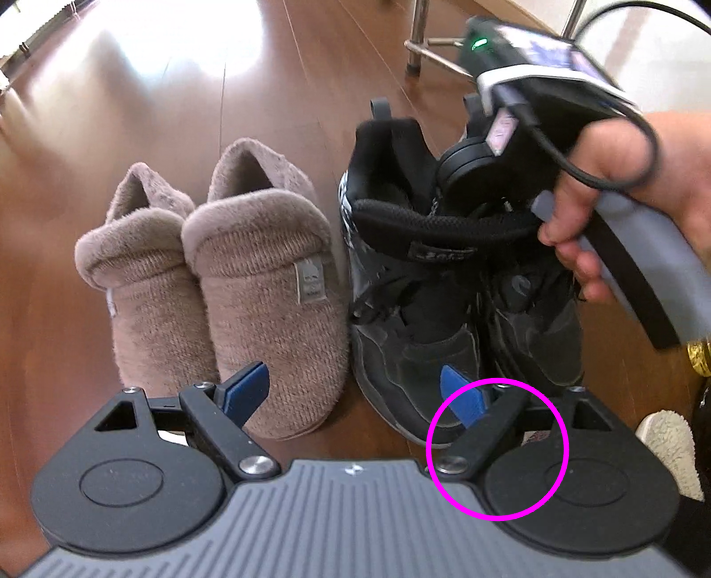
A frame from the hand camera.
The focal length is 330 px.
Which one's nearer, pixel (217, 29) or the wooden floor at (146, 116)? wooden floor at (146, 116)
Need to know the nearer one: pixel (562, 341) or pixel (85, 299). pixel (562, 341)
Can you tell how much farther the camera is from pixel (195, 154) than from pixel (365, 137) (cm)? 16.9
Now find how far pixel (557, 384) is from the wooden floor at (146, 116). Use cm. 72.1
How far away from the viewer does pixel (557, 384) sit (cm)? 22.9
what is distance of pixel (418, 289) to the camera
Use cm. 22.1
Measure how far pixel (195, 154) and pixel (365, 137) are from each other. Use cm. 30.5
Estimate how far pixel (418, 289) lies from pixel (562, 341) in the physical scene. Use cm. 14.5
